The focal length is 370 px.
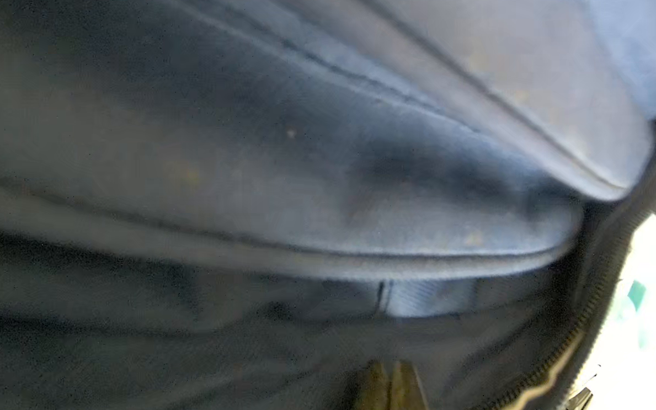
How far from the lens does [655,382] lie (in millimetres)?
512

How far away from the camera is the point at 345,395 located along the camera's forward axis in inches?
3.78

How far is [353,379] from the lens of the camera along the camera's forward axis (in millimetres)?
98

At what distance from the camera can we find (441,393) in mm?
102
